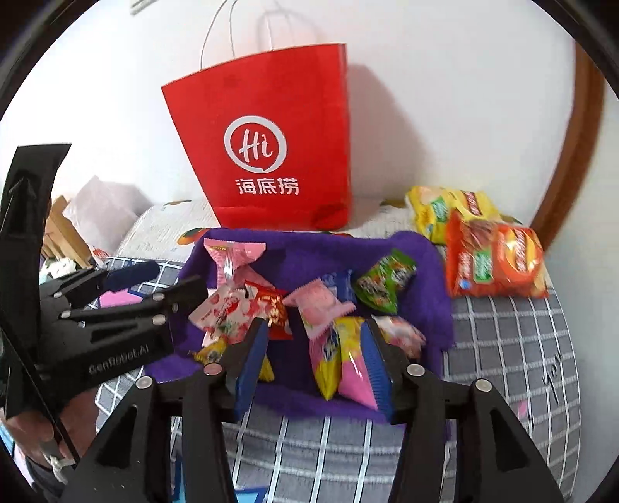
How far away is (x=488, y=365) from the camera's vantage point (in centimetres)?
20.9

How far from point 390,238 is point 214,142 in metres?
0.272

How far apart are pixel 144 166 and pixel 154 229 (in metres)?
0.163

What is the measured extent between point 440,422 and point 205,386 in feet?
0.246

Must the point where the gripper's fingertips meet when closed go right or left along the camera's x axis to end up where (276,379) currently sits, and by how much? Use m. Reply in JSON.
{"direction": "left", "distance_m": 0.042}

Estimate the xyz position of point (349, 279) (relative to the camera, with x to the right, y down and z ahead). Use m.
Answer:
(0.041, 0.019, 0.279)

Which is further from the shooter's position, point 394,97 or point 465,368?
point 394,97

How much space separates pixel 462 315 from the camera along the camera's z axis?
255 mm

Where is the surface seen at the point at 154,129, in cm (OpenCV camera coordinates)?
(-33.3, -27.9, 35.2)

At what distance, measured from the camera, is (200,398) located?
0.198 ft

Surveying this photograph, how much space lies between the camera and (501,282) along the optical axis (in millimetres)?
245

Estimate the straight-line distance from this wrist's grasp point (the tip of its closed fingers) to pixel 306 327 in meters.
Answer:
0.100

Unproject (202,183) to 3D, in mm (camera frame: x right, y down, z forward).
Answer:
(-175, -124, 330)

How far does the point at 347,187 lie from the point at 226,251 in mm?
181

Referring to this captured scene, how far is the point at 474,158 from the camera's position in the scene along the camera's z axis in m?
0.334

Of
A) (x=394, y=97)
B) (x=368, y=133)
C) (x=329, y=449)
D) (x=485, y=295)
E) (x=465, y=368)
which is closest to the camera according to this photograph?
(x=329, y=449)

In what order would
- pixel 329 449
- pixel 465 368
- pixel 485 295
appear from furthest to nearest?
pixel 485 295 > pixel 465 368 > pixel 329 449

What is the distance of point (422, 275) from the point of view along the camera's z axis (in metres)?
0.269

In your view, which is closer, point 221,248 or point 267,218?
point 221,248

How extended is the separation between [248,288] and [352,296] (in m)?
0.121

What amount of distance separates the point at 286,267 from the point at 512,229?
333 mm

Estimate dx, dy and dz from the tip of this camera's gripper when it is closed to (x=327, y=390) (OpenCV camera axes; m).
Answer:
(0.011, 0.080, 0.067)

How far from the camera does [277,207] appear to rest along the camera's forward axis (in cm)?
34.6

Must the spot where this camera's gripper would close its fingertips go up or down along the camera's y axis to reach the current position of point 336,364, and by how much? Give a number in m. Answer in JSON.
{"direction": "down", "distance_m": 0.054}

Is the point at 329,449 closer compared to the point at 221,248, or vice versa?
the point at 329,449

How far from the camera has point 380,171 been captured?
15.62 inches

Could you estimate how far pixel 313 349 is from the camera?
9.24 inches
